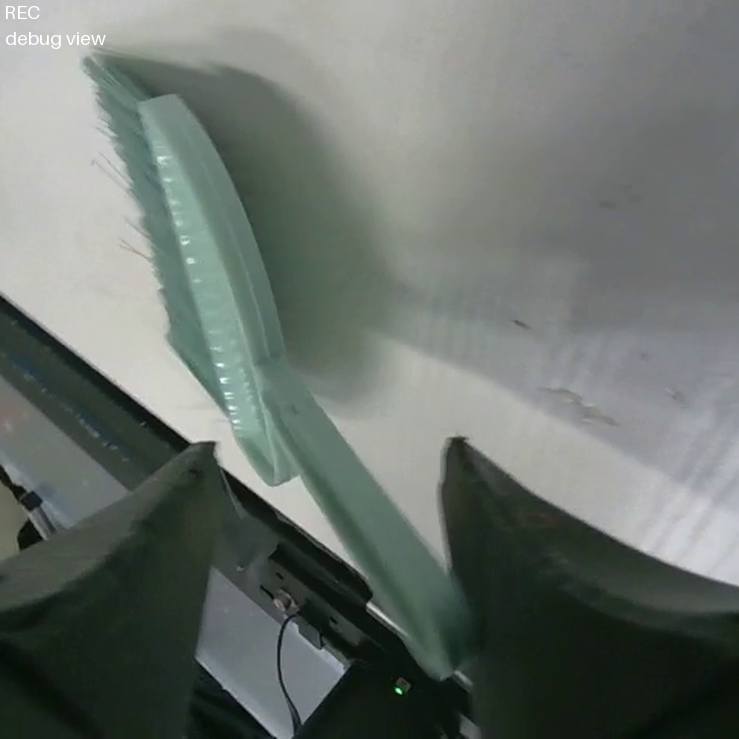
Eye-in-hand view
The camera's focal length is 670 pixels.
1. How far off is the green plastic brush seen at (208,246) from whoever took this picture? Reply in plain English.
Maybe 0.177 m.
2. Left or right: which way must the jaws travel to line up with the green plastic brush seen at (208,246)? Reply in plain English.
Easy: left.
